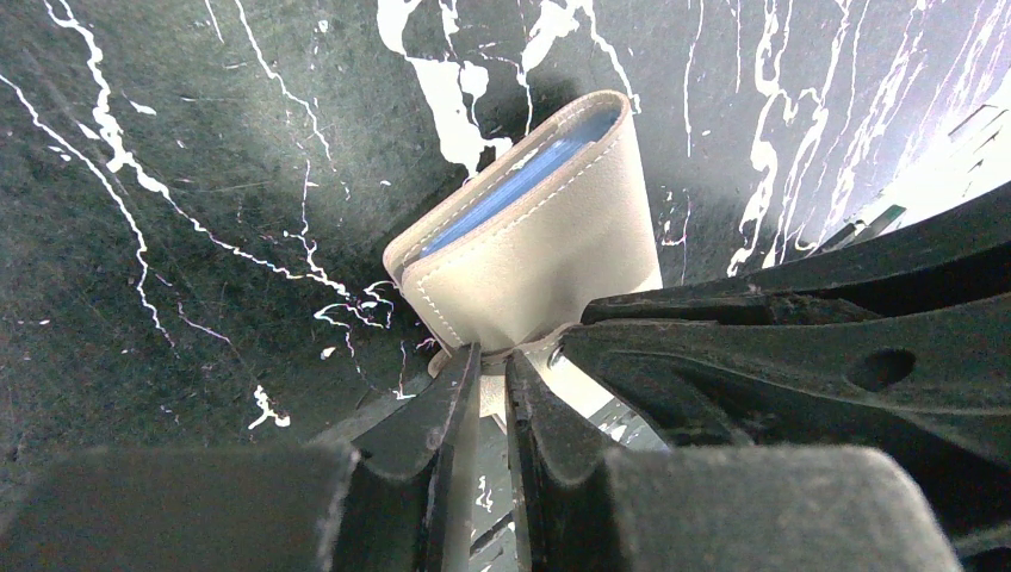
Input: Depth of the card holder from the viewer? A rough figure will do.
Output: 13cm
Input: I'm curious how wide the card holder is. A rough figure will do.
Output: 7cm
